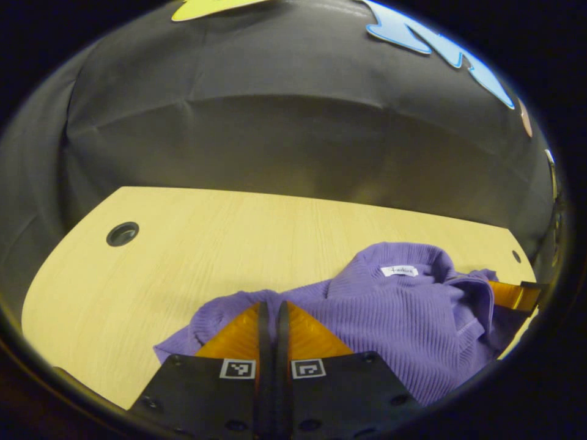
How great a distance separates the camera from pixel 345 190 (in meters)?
0.33

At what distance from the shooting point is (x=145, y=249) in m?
0.19

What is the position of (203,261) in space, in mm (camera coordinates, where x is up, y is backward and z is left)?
(-51, -192, 98)

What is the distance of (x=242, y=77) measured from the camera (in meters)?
0.21

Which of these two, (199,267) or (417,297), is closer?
(417,297)

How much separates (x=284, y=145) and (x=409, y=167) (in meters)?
0.22

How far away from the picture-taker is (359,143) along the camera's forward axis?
274mm

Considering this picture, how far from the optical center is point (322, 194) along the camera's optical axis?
33.6 centimetres

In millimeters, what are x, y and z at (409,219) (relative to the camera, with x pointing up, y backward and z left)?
(2, -313, -213)

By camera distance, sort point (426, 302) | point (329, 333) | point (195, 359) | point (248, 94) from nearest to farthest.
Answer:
1. point (195, 359)
2. point (329, 333)
3. point (426, 302)
4. point (248, 94)

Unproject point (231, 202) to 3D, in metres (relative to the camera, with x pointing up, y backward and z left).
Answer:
(0.032, -0.296, 0.097)

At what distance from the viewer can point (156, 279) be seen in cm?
16.0

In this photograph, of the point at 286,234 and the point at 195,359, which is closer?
the point at 195,359

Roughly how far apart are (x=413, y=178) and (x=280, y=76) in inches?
11.44

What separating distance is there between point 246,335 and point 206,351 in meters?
0.03

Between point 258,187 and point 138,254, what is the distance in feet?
0.75

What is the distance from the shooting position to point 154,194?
30.1 centimetres

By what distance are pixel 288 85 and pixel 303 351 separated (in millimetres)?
333

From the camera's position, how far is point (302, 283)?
0.607ft

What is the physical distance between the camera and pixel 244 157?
0.30 meters

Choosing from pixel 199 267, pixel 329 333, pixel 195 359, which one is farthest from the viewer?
pixel 199 267

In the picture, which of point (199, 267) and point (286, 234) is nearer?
point (199, 267)

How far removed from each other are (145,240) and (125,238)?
0.04m
